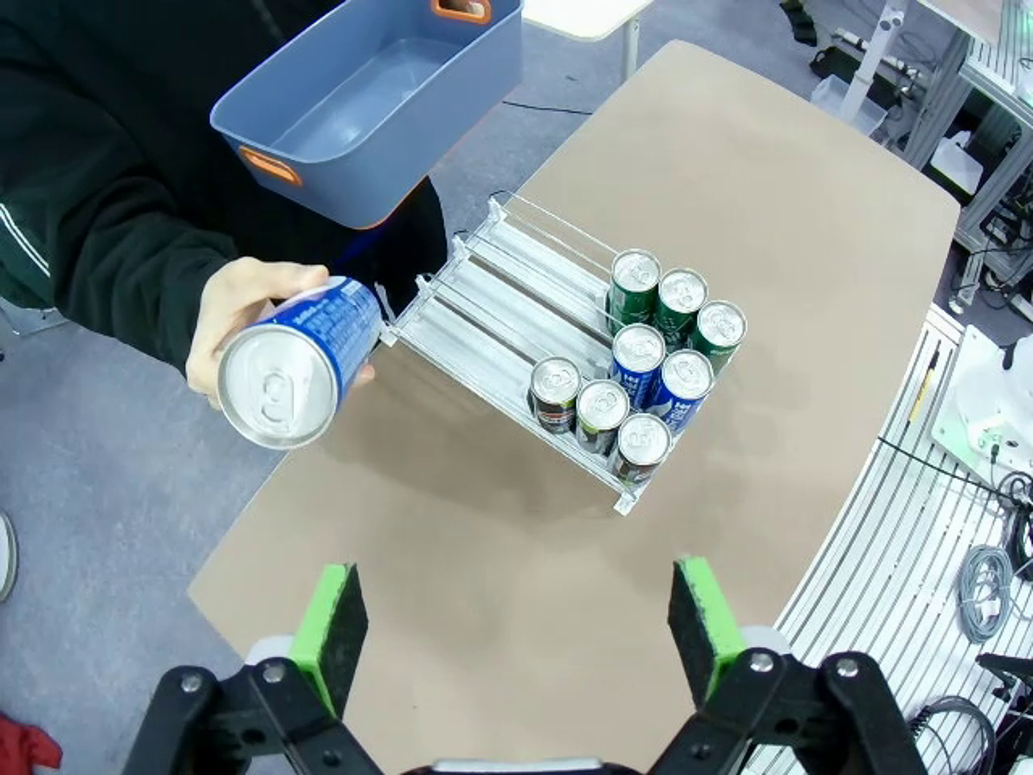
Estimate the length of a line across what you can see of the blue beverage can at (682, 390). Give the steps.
Real size ≈ 4.7 cm
Edges: (660, 375), (701, 402)
Size in pixels = sqrt((701 - 660)^2 + (402 - 375)^2) = 49 px
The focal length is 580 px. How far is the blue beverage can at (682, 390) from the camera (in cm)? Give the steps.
Depth = focal length * real size / size in pixels = 580 * 4.7 / 49 = 55.6 cm
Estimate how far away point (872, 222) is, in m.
0.745
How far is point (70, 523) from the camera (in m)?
1.582
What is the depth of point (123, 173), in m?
0.449
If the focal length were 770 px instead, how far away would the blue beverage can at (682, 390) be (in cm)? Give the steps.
Depth = focal length * real size / size in pixels = 770 * 4.7 / 49 = 73.9 cm
